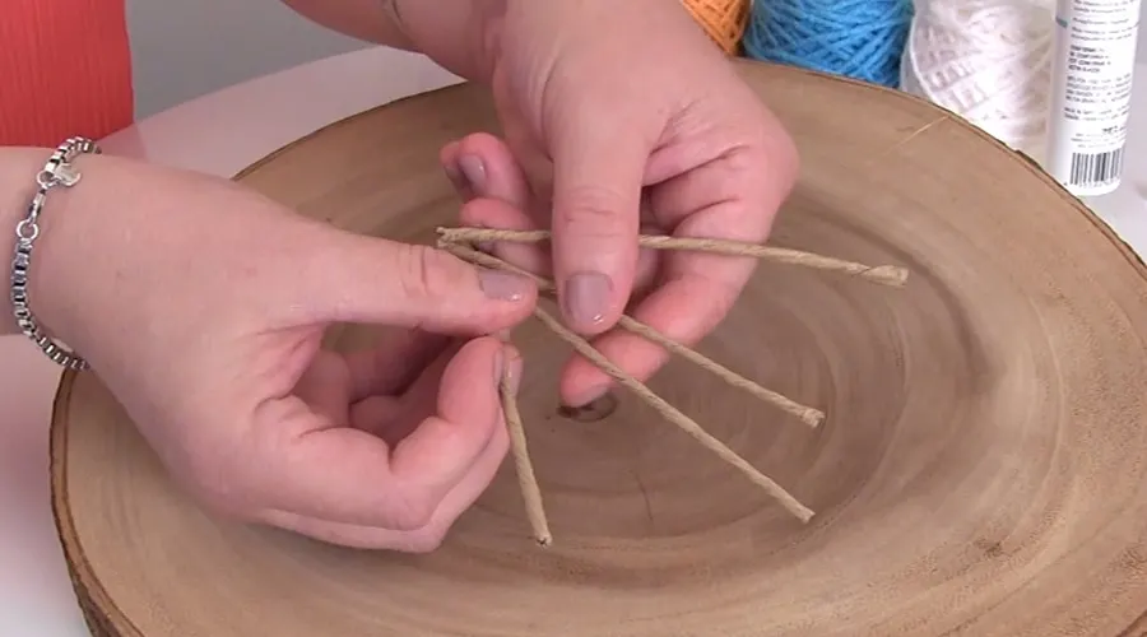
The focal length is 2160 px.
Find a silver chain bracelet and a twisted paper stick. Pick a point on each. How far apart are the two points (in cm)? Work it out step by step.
Silver chain bracelet: at (28, 237), depth ≈ 58.2 cm
Twisted paper stick: at (702, 247), depth ≈ 60.8 cm
Offset in the image plane ≈ 18.4 cm
Depth offset = 60.8 − 58.2 = 2.6 cm
Total distance = √(offset in the image plane² + depth offset²) = √(18.4² + 2.6²) = 18.6 cm
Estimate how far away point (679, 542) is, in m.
0.58
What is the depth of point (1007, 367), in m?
0.61
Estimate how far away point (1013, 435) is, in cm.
58.9
